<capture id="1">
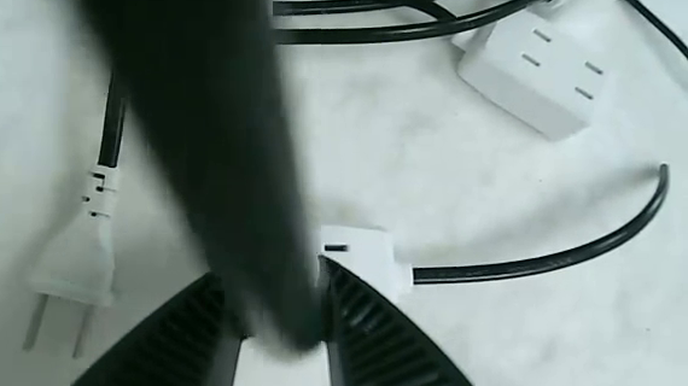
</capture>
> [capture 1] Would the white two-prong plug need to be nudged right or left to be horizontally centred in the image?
right
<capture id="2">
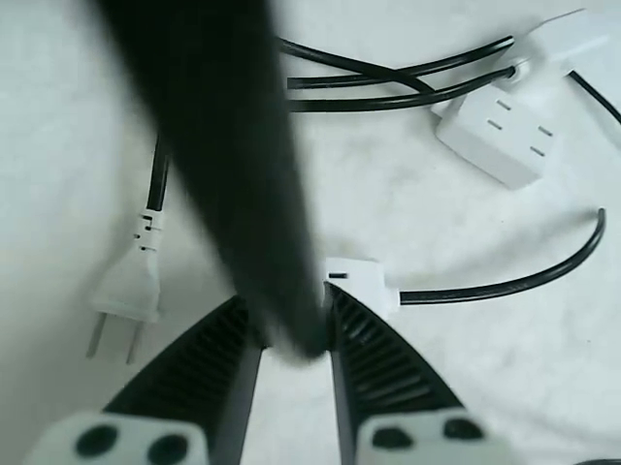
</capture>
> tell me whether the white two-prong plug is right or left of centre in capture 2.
left
